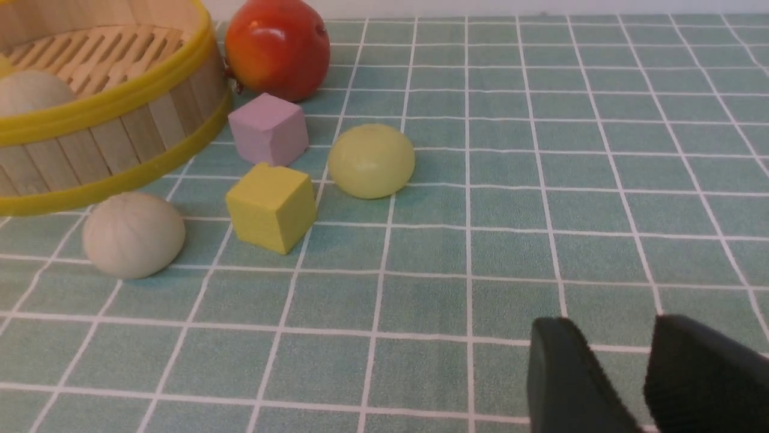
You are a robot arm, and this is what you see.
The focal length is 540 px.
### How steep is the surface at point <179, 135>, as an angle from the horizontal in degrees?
87

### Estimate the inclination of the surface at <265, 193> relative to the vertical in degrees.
89

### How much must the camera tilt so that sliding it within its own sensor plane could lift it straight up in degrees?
44

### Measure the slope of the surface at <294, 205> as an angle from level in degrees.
87

